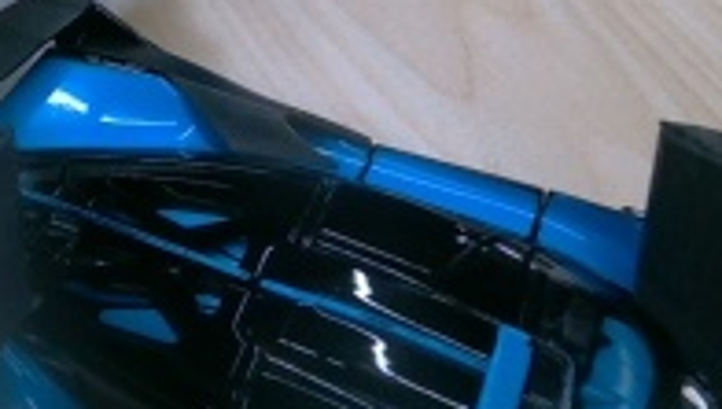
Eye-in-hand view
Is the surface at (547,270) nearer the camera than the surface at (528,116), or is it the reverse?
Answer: That's the surface at (547,270).
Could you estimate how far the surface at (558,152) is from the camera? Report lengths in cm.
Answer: Its depth is about 14.3 cm.
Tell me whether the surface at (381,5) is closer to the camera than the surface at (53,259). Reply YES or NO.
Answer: NO.
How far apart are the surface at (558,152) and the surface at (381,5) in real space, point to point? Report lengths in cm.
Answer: Around 4.6 cm.
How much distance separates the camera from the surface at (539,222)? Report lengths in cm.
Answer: It's roughly 10.9 cm from the lens.
